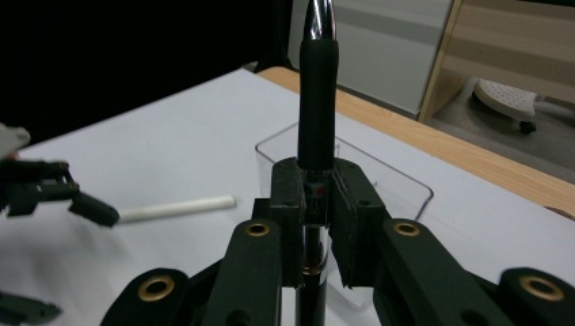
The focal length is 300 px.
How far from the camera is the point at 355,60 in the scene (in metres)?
1.569

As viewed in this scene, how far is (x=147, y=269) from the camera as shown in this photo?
27.0 centimetres

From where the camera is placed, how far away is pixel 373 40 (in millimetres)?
1447

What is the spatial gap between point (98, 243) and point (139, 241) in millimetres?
40

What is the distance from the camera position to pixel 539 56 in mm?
1074

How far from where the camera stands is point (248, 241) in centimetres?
6.6

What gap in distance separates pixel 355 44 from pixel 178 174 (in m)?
1.404

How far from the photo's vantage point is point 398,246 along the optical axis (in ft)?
0.207

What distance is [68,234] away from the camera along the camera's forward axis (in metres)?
0.301

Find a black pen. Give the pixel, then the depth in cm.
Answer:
(316, 107), 9.2 cm

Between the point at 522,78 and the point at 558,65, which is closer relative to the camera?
the point at 558,65

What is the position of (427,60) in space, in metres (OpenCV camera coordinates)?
(0.643, -0.469, 1.331)

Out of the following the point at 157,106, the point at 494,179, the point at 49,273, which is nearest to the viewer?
the point at 49,273

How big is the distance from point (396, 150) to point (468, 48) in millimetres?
1111

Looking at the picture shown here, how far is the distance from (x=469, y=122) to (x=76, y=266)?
177.5cm

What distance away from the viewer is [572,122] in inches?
60.59

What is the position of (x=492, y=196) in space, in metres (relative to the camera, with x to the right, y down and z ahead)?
(0.234, 0.037, 0.331)
